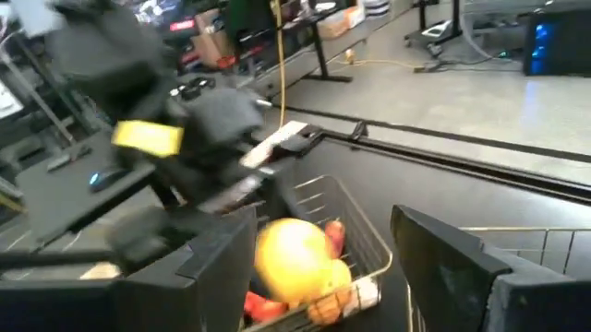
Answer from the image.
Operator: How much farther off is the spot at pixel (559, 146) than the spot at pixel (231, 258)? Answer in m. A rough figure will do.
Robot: about 1.7 m
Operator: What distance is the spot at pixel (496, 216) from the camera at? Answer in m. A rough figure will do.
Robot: about 0.5 m
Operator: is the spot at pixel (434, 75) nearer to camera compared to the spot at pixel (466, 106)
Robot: no
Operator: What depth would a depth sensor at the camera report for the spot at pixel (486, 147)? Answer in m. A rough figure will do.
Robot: about 2.0 m
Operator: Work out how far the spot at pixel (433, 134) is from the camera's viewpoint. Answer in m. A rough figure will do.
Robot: about 2.2 m
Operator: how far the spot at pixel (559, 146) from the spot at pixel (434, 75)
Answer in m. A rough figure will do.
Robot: about 1.5 m
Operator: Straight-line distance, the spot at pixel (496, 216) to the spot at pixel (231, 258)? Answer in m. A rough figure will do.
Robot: about 0.6 m
